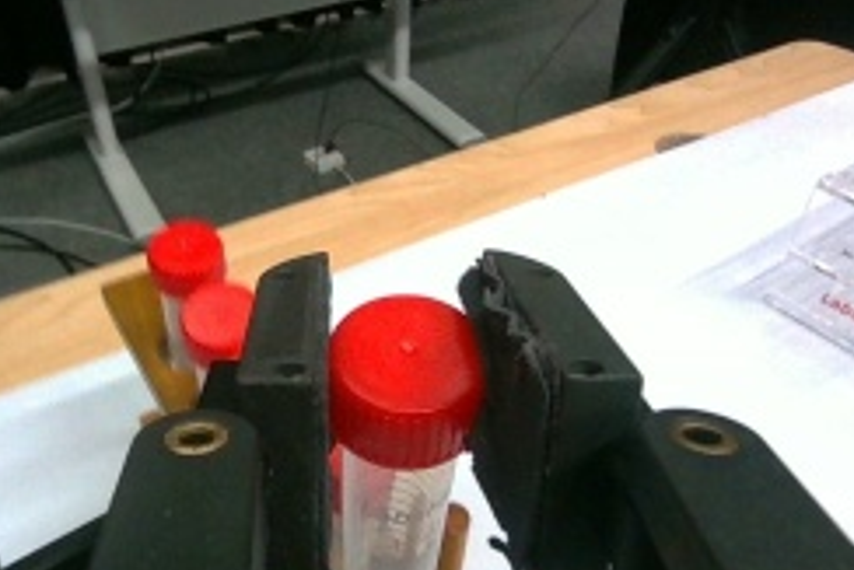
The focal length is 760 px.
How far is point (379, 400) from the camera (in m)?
0.086
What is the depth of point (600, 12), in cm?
232.4
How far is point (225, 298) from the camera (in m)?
0.189
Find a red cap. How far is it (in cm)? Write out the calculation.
Location: (400, 354)
Opposite edges: (406, 298), (406, 466)
Apparent size = 466 − 298 = 168 px
Real size ≈ 2.1 cm
Distance = focal length × real size ÷ apparent size = 760 × 2.1 ÷ 168 = 9.5 cm
